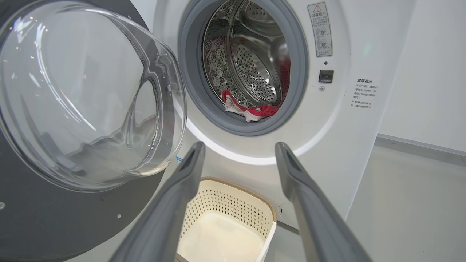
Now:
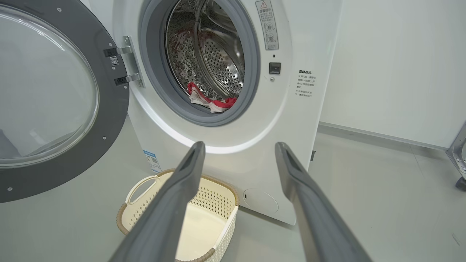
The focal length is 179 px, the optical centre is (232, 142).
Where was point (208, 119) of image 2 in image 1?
[244, 129]
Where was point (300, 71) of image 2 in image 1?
[358, 80]
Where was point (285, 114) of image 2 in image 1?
[336, 126]
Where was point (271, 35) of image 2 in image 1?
[324, 41]
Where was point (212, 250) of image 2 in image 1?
out of view
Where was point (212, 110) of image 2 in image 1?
[247, 119]
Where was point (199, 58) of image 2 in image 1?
[230, 64]
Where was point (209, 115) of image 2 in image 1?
[245, 124]
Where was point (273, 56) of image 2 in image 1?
[325, 63]
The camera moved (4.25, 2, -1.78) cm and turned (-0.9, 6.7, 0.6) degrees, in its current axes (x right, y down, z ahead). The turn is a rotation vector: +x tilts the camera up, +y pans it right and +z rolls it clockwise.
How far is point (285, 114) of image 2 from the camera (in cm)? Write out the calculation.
Match in image 1: (336, 126)
Lens distortion: small
Without the rotation = (336, 126) rotated by (0.9, -6.7, -0.6) degrees = (310, 123)
Disparity in x = 310 - 285 = 25 px
Pixels from centre = 310 - 232 = 78 px
Depth = (focal length · move right - pixels from centre · move ahead) / disparity = (179 · 4.25 - 78 · (-1.78)) / 25 = (760.75 - (-138.84)) / 25 = 899.59 / 25 = 36.0 cm
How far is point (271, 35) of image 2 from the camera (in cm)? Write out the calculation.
Match in image 1: (324, 41)
Lens distortion: small
Without the rotation = (324, 41) rotated by (0.9, -6.7, -0.6) degrees = (299, 42)
Disparity in x = 299 - 271 = 28 px
Pixels from centre = 299 - 232 = 67 px
Depth = (focal length · move right - pixels from centre · move ahead) / disparity = (179 · 4.25 - 67 · (-1.78)) / 28 = (760.75 - (-119.26)) / 28 = 880.01 / 28 = 31.4 cm
